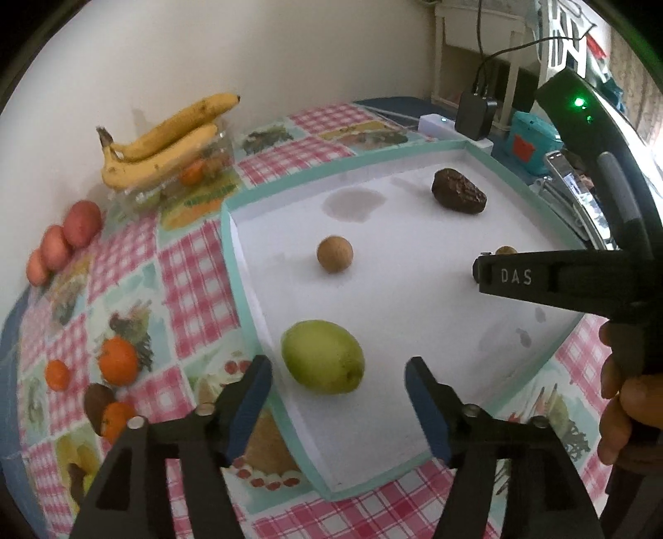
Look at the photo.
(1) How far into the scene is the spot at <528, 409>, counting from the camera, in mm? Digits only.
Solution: 123
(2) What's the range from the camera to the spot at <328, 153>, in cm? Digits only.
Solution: 27
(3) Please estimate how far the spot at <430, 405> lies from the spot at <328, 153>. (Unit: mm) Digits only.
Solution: 285
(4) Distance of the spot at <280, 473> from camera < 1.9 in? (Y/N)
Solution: N.
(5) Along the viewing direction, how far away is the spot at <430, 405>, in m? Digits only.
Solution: 0.08
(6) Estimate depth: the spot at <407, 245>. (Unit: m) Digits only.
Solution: 0.19
